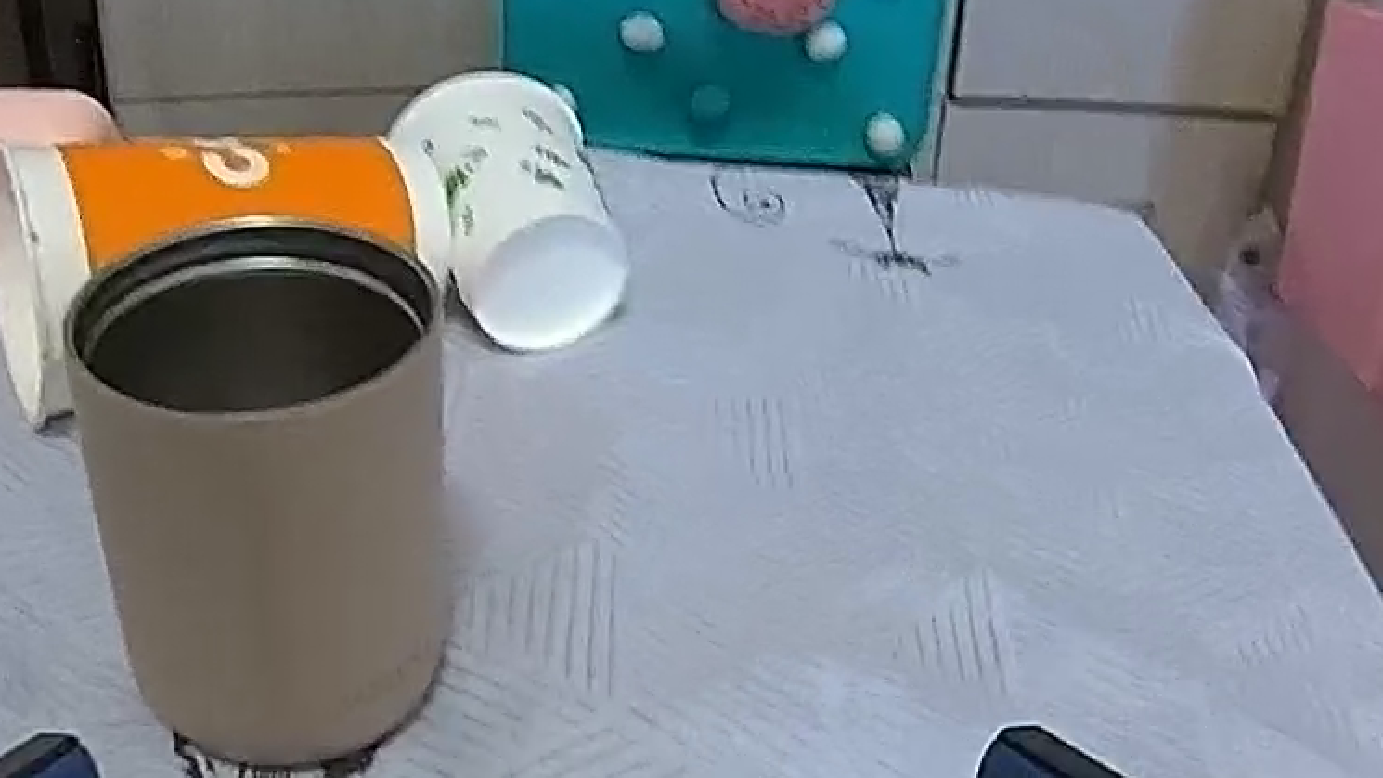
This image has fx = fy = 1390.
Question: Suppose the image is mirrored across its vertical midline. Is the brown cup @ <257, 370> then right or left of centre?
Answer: Right

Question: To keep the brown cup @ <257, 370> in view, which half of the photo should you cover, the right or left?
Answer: Right

